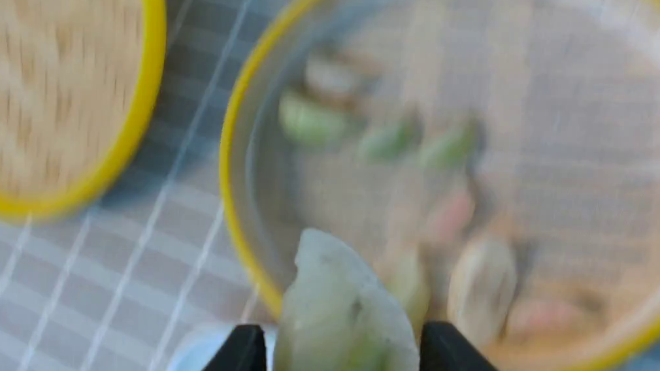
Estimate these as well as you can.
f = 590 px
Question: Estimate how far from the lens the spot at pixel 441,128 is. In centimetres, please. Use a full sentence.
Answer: Measured from the camera, the spot at pixel 441,128 is 34.3cm away.

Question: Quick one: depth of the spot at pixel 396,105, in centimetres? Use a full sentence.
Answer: In this image, the depth of the spot at pixel 396,105 is roughly 35.5cm.

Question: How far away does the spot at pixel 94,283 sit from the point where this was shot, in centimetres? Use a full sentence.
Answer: The spot at pixel 94,283 has a depth from the camera of 44.1cm.

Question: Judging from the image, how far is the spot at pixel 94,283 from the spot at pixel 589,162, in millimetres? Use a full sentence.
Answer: Measured point to point, the spot at pixel 94,283 and the spot at pixel 589,162 are 348mm apart.

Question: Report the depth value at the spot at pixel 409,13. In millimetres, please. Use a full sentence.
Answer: Along the camera's viewing axis, the spot at pixel 409,13 is 352mm out.

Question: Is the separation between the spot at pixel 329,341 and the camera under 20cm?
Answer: yes

